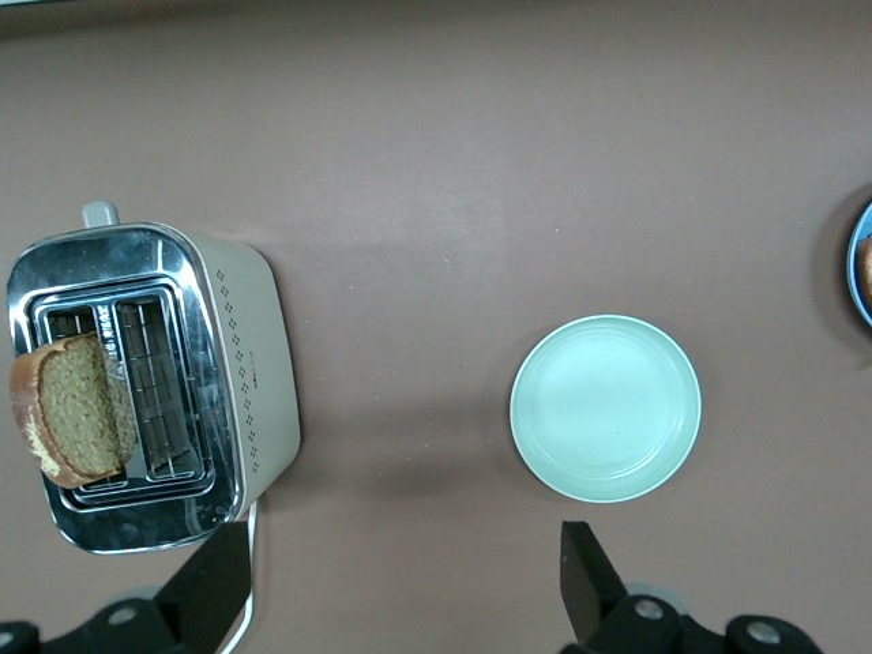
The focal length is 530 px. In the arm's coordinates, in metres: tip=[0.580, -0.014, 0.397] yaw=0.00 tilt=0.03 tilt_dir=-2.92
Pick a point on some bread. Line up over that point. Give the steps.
Bread: at (61, 388)
Going straight down, the gripper lands at: (442, 354)
Gap right in the picture ~ -0.257 m
Gap up in the picture ~ 0.009 m, after correcting for the viewing angle (in raw pixels, the point is below the landing spot)
Picture right, in the arm's axes = (cos(yaw), sin(yaw)) = (cos(0.00), sin(0.00)) = (1.000, 0.000)
Picture up, in the arm's axes = (-sin(yaw), cos(yaw)) = (0.000, 1.000)
Move = gap right * picture right + gap up * picture up = -0.257 * (1.000, 0.000) + 0.009 * (0.000, 1.000) = (-0.257, 0.009) m
Goal = tip + move = (0.580, -0.014) + (-0.257, 0.009) = (0.323, -0.005) m
Length of the move = sqrt((-0.257)**2 + 0.009**2) = 0.257 m
Lined up already (within 0.02 m)? 0.257 >= 0.02, so no
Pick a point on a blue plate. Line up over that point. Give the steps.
Blue plate: at (606, 401)
Going straight down, the gripper lands at: (442, 354)
Gap right in the picture ~ 0.175 m
Gap up in the picture ~ -0.051 m
Picture right, in the arm's axes = (cos(yaw), sin(yaw)) = (cos(0.00), sin(0.00)) = (1.000, 0.000)
Picture up, in the arm's axes = (-sin(yaw), cos(yaw)) = (0.000, 1.000)
Move = gap right * picture right + gap up * picture up = 0.175 * (1.000, 0.000) + (-0.051) * (0.000, 1.000) = (0.175, -0.051) m
Goal = tip + move = (0.580, -0.014) + (0.175, -0.051) = (0.755, -0.065) m
Length of the move = sqrt(0.175**2 + (-0.051)**2) = 0.182 m
Lined up already (within 0.02 m)? 0.182 >= 0.02, so no
